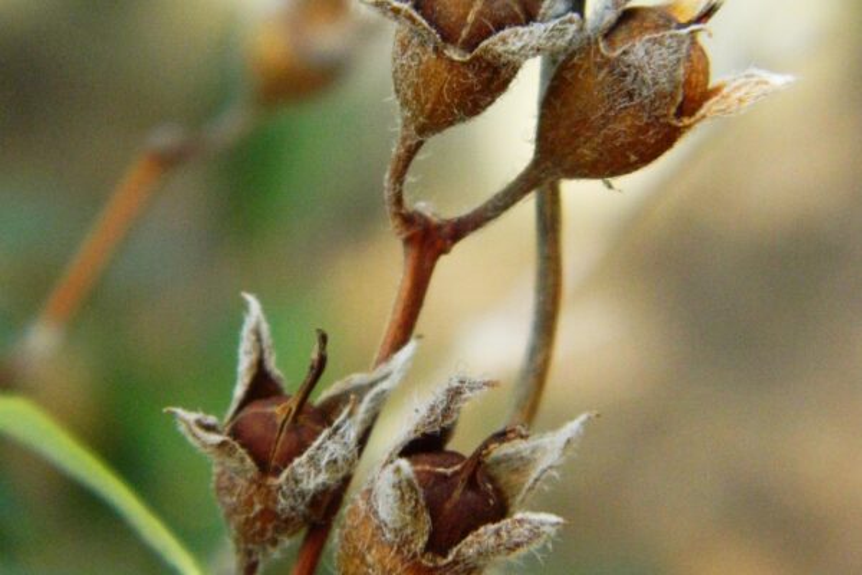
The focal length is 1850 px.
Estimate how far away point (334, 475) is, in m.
0.086
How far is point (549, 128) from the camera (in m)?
0.086
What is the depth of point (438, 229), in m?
0.088
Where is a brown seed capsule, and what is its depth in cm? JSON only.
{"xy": [456, 498], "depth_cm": 8.3}
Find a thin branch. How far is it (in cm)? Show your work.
Position in the image: (543, 291)
Edge pixels: (529, 426), (581, 6)
Apparent size = √((581 - 529)² + (426 - 6)²) = 423 px
Actual size ≈ 2.1 cm
Depth = focal length × actual size / apparent size = 1850 × 2.1 / 423 = 9.2 cm
